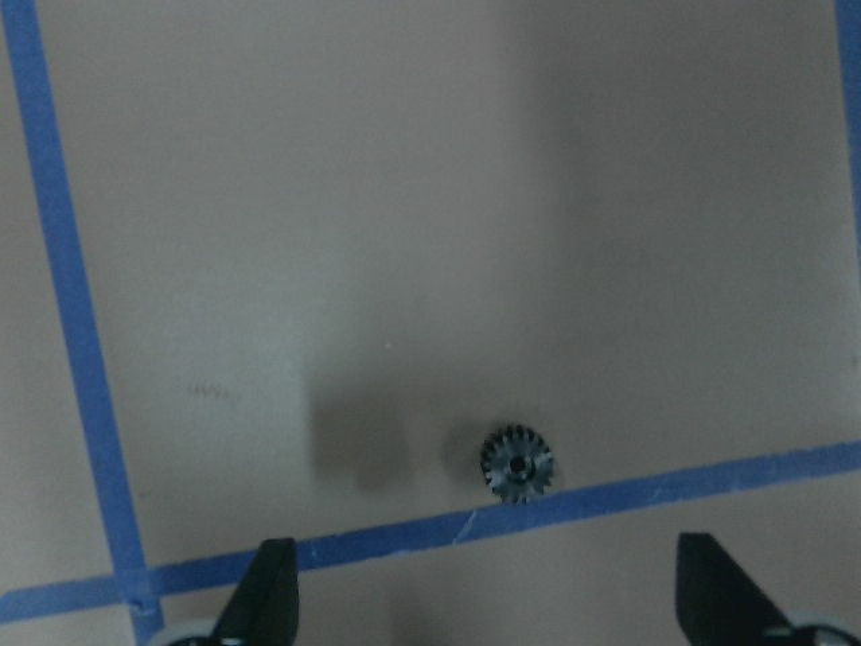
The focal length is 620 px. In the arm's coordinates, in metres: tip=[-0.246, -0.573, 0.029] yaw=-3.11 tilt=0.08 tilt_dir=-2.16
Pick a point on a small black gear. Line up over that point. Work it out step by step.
Small black gear: pixel (515, 454)
Where the gripper would land: (469, 502)
Error right in the picture ≈ 0.014 m
Error up in the picture ≈ 0.017 m
Picture right, in the arm's axes = (cos(yaw), sin(yaw)) = (cos(-3.11), sin(-3.11)) = (-1.000, -0.032)
Picture up, in the arm's axes = (-sin(yaw), cos(yaw)) = (0.032, -1.000)
Move = error right × picture right + error up × picture up = 0.014 × (-1.000, -0.032) + 0.017 × (0.032, -1.000) = (-0.013, -0.017) m
Goal = tip + move = (-0.246, -0.573) + (-0.013, -0.017) = (-0.259, -0.590) m
Distance to move = √((-0.013)² + (-0.017)²) = 0.021 m
Lined up already (within 0.02 m)? 0.021 ≥ 0.02, so no
